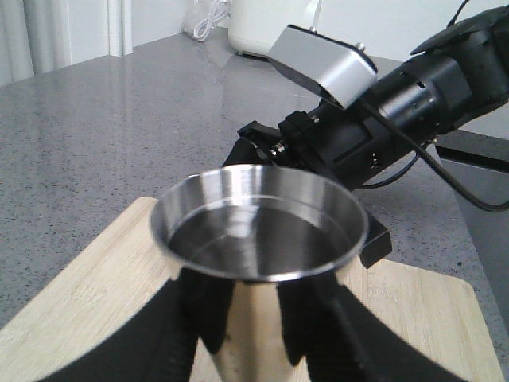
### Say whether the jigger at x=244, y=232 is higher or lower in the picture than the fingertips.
Higher

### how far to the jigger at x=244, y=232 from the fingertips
Roughly 2.0 centimeters

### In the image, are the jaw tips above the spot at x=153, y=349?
Yes

